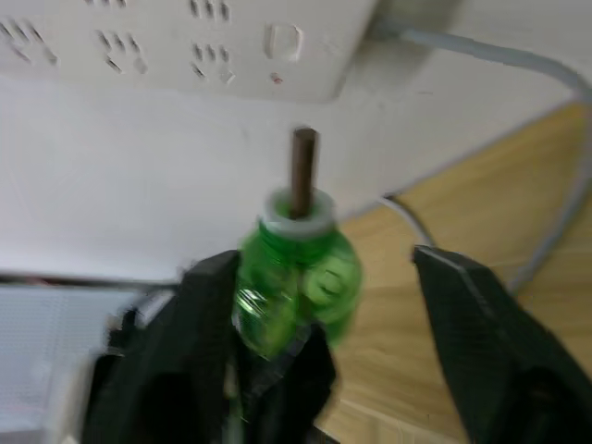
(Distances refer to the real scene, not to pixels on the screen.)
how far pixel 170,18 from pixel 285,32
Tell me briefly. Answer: 4.8 cm
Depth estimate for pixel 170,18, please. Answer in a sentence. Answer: It's about 14.8 cm away.
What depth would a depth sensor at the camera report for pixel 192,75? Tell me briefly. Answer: Approximately 17.8 cm.
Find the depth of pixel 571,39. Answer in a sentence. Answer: Pixel 571,39 sits about 20.0 cm away.
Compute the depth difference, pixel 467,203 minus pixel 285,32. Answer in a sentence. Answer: Pixel 467,203 sits 16.9 cm further back.
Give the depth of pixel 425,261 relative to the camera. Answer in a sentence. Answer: The depth is 9.9 cm.
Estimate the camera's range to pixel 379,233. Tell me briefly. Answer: Looks like 44.5 cm.
